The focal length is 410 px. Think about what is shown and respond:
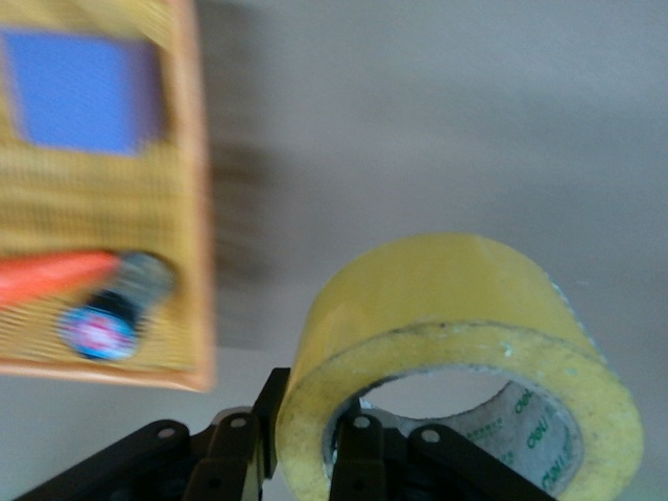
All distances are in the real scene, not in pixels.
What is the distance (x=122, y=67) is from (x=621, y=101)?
34.0 centimetres

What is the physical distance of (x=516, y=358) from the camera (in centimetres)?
10.1

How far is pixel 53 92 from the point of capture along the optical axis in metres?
0.224

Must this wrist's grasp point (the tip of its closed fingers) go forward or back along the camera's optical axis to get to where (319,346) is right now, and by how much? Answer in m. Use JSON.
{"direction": "back", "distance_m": 0.046}

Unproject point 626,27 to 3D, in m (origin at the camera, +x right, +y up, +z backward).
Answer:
(0.200, 0.157, -0.278)

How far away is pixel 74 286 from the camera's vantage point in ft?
1.087

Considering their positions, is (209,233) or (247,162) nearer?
(247,162)

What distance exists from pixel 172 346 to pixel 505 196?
30.3 cm

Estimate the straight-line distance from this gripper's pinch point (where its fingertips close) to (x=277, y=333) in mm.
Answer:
225

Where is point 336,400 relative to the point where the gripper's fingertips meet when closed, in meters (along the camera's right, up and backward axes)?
(0.010, 0.021, 0.049)

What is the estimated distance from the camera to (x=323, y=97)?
0.292m

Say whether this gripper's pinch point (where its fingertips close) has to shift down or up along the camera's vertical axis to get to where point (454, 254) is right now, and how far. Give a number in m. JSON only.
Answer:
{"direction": "up", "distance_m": 0.063}

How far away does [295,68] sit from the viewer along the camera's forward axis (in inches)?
11.09

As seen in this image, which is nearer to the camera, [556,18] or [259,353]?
[556,18]

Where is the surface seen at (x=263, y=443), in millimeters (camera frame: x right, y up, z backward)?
(-22, -57, -121)

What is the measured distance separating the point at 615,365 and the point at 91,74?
0.515m

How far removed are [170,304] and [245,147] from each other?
0.474ft

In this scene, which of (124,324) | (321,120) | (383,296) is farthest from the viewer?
(321,120)

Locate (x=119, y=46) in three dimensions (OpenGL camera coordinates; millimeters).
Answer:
(-119, 114, -218)

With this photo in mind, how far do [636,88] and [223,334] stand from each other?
0.393 metres

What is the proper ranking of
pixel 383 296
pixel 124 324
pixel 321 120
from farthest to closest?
pixel 321 120 > pixel 124 324 > pixel 383 296

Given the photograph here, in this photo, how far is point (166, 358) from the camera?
0.333 meters

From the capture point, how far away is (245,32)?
270mm

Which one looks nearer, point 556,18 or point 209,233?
point 556,18

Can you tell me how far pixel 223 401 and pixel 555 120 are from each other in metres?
0.401

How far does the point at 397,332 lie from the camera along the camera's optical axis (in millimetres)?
102

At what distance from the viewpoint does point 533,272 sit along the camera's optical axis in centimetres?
13.1
